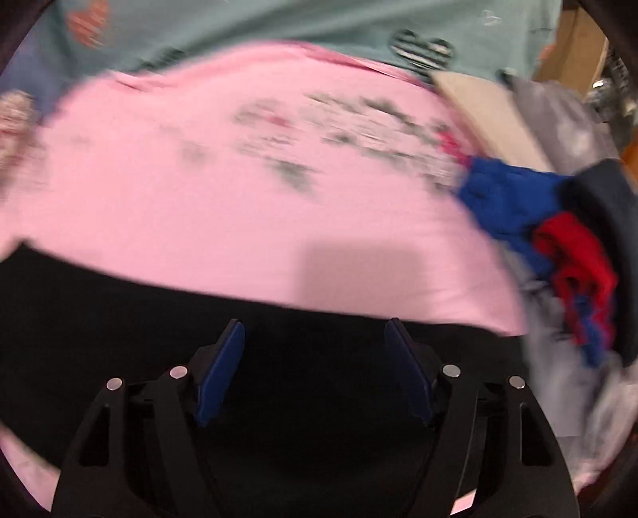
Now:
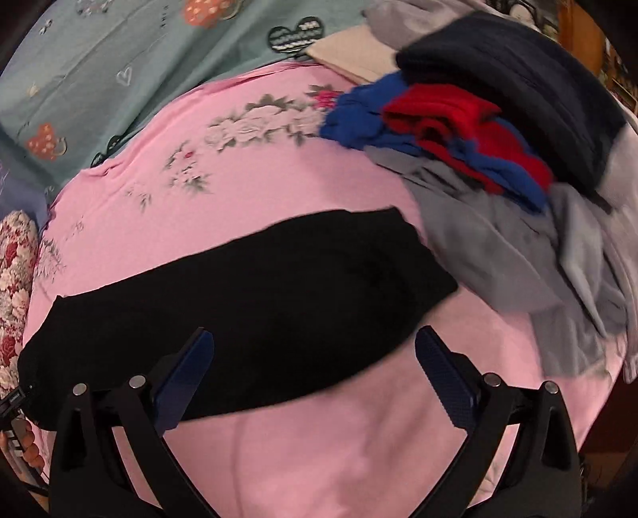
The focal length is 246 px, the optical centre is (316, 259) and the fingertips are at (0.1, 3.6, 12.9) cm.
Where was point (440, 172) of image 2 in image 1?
[552, 307]
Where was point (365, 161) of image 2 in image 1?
[495, 252]
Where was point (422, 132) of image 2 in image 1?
[568, 275]
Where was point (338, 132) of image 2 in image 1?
[479, 206]
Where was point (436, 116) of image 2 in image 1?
[589, 274]
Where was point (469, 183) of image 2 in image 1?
[565, 327]
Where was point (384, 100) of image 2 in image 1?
[532, 204]
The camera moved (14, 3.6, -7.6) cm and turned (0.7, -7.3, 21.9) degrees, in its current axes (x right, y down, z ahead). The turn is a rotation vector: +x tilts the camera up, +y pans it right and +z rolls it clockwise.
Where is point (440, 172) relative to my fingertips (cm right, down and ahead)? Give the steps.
In image 1: (552, 307)
Lens distortion: too large to triangulate
Estimated depth ~ 20.0 cm
Right of the camera ~ 11.8 cm
Down from the camera ~ -8.3 cm
From the fingertips = (right, down, depth) - fingertips = (11.8, -8.3, 20.0) - (0.1, 3.6, 12.9) = (11.7, -11.9, 7.1) cm
Between the fingers? no
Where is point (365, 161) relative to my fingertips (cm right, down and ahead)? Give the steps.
In image 1: (495, 252)
Lens distortion: too large to triangulate
Estimated depth ~ 26.5 cm
Right of the camera ~ 5.8 cm
Down from the camera ~ -11.4 cm
From the fingertips = (right, down, depth) - fingertips = (5.8, -11.4, 26.5) - (0.1, 3.6, 12.9) = (5.7, -15.0, 13.6) cm
Between the fingers? no
